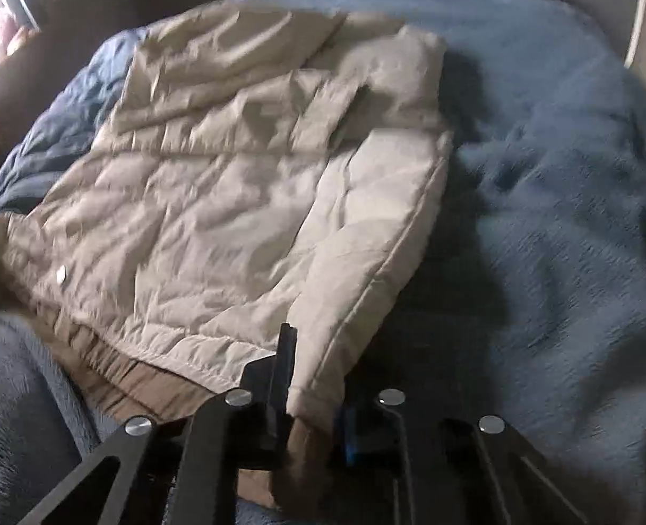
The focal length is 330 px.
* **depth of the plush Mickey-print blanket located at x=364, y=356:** Not found.
* **d(the spot at pixel x=149, y=101, the blue blanket located at x=580, y=227):** 50.0 centimetres.
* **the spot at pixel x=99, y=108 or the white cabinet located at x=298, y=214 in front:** Not in frame.
